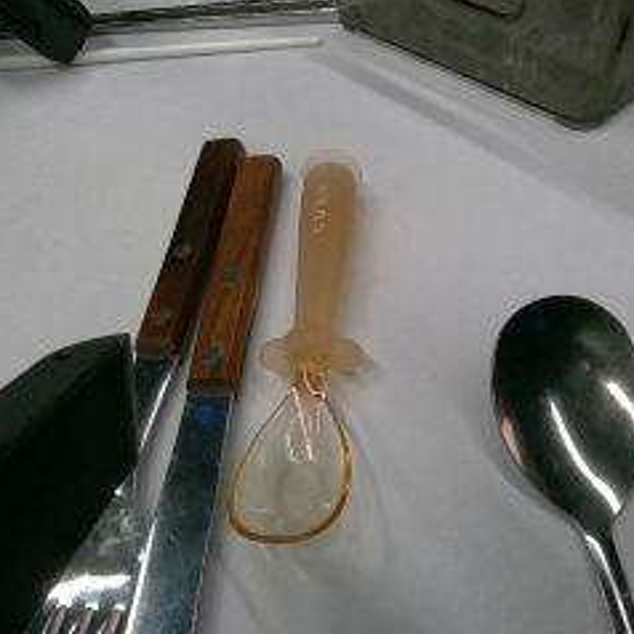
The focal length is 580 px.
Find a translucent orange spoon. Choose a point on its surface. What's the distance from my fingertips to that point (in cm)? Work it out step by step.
Where the fingertips would meet: at (386, 348), depth: about 11.2 cm
Translucent orange spoon: at (291, 480), depth: about 13.6 cm
Ahead = object depth - fingertip depth = 13.6 - 11.2 = 2.4 cm
Right of the fingertips: about -2.0 cm
Down from the fingertips: about 3.2 cm
Straight-line distance = sqrt(ahead^2 + right^2 + down^2) = sqrt(2.4^2 + (-2.0)^2 + 3.2^2) = 4.5 cm
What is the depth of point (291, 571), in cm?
12.3
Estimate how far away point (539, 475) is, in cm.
12.3
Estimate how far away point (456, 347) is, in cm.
15.5
